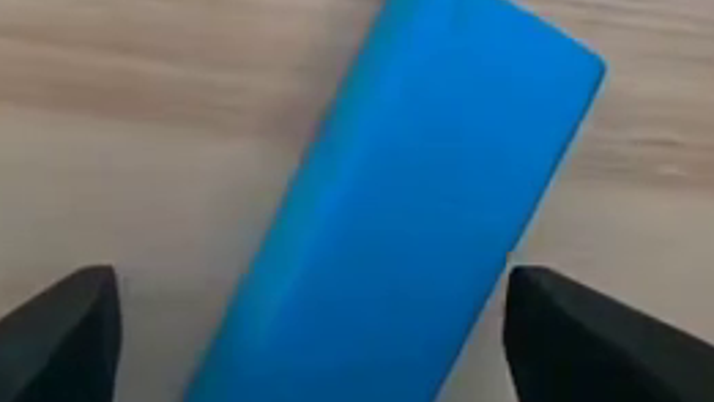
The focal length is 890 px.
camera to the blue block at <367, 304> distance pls About 4.1 inches.
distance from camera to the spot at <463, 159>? About 4.0 inches.
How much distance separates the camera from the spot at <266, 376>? About 4.1 inches.
